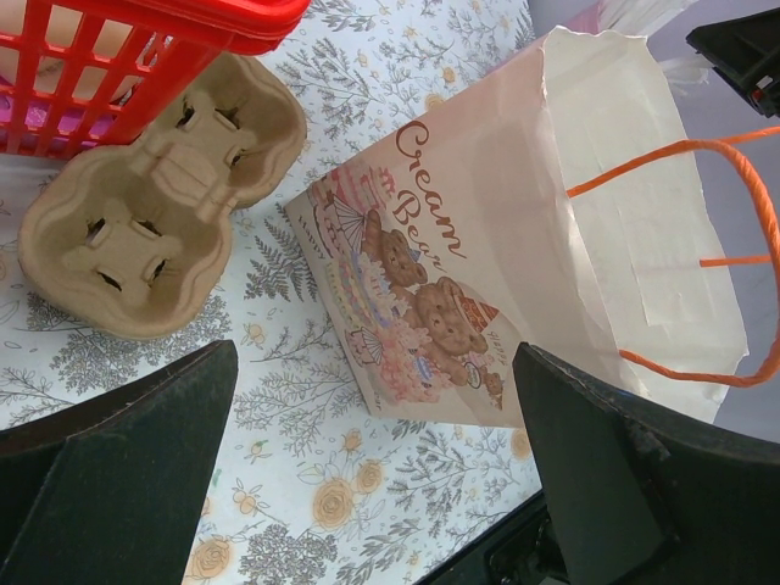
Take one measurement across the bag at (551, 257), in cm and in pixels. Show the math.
Physical size ~ 28.4 cm
Endpoints: (342, 343), (701, 197)
Size in the image = sqrt((701 - 342)**2 + (343 - 197)**2) = 388 px
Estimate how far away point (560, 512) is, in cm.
11.3
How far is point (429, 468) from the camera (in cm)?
48.0
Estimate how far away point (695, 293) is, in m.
0.307
